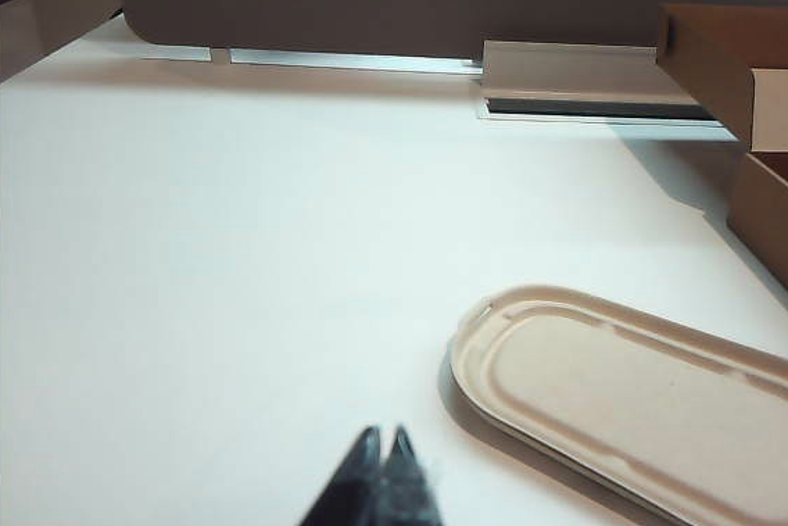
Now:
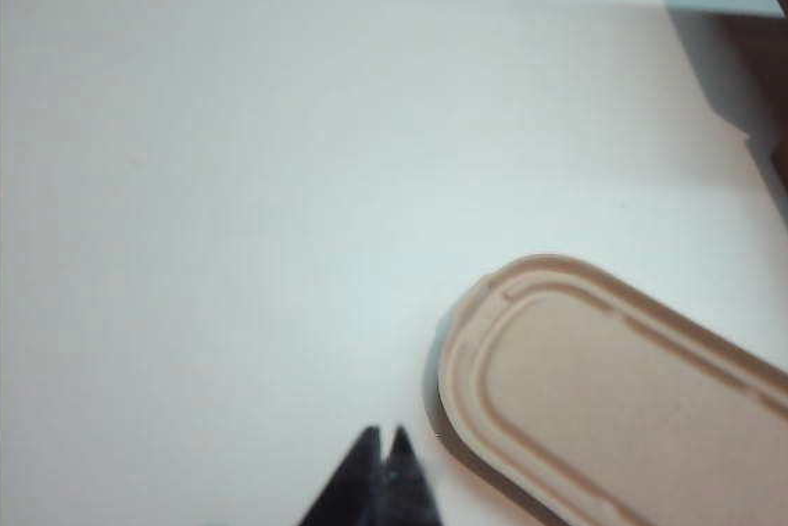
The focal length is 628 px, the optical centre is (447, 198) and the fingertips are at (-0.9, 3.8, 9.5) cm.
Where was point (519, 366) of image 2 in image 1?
[524, 363]
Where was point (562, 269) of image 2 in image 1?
[553, 298]
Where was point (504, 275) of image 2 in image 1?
[502, 299]
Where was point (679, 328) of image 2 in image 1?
[663, 331]
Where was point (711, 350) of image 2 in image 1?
[694, 345]
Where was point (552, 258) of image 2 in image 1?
[543, 288]
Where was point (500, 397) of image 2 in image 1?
[509, 385]
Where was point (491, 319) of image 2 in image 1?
[495, 332]
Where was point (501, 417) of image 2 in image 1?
[512, 398]
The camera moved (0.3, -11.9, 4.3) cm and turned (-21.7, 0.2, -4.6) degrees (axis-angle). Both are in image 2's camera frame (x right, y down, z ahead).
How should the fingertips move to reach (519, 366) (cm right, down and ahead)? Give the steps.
Same point in image 1: (524, 363)
Lens distortion: small
Corrected for the turn = (524, 363) rotated by (21.7, -0.2, 4.6) degrees = (516, 127)
Disparity in y = 127 − 366 = -239 px
Pixels from centre = 127 − 198 = -71 px
Depth = (focal length × move down − pixels from centre × move ahead) / disparity = (628 × (-11.9) − (-71) × 4.3) / (-239) = (-7473.2 − (-305.3)) / (-239) = -7167.9 / (-239) = 30.0 cm
Right of the camera = (x − centre x) × depth / focal length = (519 − 447) × 30.0 / 628 = 3.4 cm
Down from the camera = (y − centre y) × depth / focal length = (366 − 198) × 30.0 / 628 = 8.0 cm
From the fingertips = (right, down, depth) − fingertips = (3.4, 8.0, 30.0) − (-0.9, 3.8, 9.5) = (4.3, 4.2, 20.5) cm
Between the fingers? no
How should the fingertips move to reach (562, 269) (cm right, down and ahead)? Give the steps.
Same point in image 1: (553, 298)
Lens distortion: small
Corrected for the turn = (553, 298) rotated by (21.7, -0.2, 4.6) degrees = (553, 66)
Disparity in y = 66 − 269 = -203 px
Pixels from centre = 66 − 198 = -132 px
Depth = (focal length × move down − pixels from centre × move ahead) / disparity = (628 × (-11.9) − (-132) × 4.3) / (-203) = (-7473.2 − (-567.6)) / (-203) = -6905.6 / (-203) = 34.0 cm
Right of the camera = (x − centre x) × depth / focal length = (562 − 447) × 34.0 / 628 = 6.2 cm
Down from the camera = (y − centre y) × depth / focal length = (269 − 198) × 34.0 / 628 = 3.8 cm
From the fingertips = (right, down, depth) − fingertips = (6.2, 3.8, 34.0) − (-0.9, 3.8, 9.5) = (7.1, 0.0, 24.5) cm
Between the fingers? no
